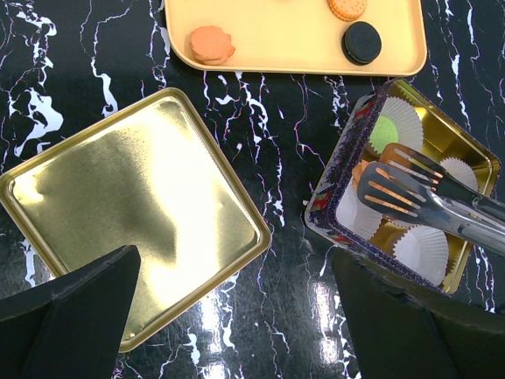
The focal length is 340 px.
Measured left/right from the fingertips, the tray at pixel (x=145, y=178) sits 0.085 m left.
Horizontally, the black cookie at pixel (x=361, y=43) is offset from the gripper to the right.
From the viewpoint of this photo, the black cookie at pixel (x=361, y=43) is 0.375 m away.
The approach-axis offset between the TCP and the tray at pixel (x=145, y=178) is 0.140 m.
